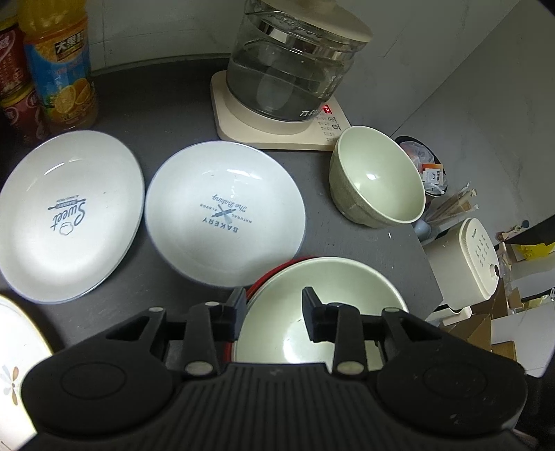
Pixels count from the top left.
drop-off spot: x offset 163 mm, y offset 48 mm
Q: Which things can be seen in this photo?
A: White plates, pale bowls, a clear container on a cream base, jars, a bottle with an orange on its label, and a black gripper on a dark counter.
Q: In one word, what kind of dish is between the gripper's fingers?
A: bowl
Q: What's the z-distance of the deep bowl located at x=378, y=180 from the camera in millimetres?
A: 359
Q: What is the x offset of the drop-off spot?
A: 163 mm
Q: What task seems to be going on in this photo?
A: sorting or arranging dishes
